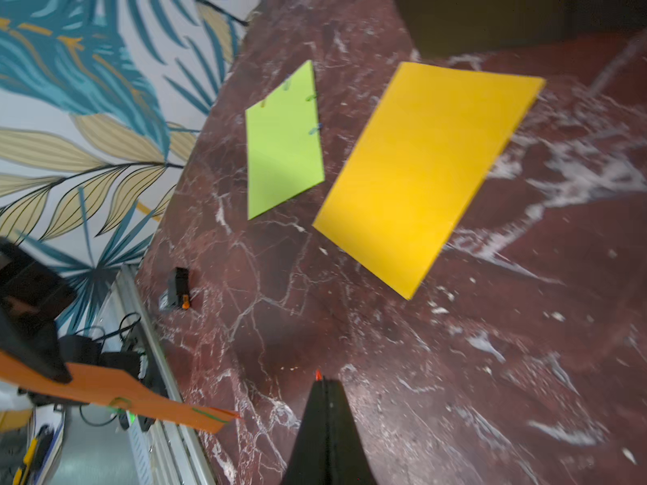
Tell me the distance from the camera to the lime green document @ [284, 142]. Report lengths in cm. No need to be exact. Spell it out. forty-two centimetres
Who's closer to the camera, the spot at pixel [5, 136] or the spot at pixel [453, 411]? the spot at pixel [453, 411]
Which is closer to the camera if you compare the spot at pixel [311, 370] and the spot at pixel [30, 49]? the spot at pixel [311, 370]
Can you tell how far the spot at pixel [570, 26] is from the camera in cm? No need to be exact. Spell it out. twenty-one centimetres
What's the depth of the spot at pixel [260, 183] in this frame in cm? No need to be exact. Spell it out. forty-three centimetres
